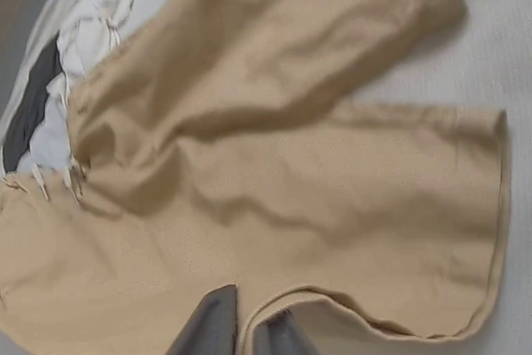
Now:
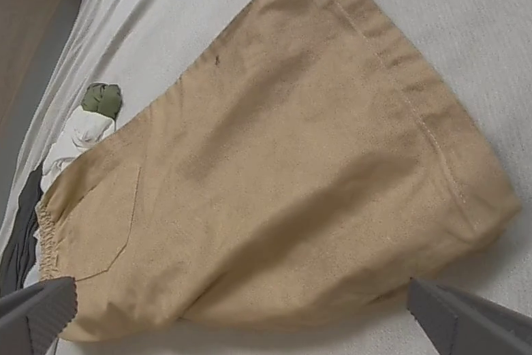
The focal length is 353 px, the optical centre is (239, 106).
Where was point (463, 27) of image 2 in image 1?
out of view
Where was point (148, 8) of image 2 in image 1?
out of view
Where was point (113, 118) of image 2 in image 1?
out of view
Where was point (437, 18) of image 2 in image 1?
out of view
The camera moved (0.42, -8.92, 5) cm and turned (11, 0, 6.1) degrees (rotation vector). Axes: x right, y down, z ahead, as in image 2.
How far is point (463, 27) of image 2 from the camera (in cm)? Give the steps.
In image 1: out of view, so can't triangulate
Depth ≈ 18.3 cm
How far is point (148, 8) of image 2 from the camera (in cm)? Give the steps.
In image 1: out of view, so can't triangulate
Depth ≈ 61.5 cm
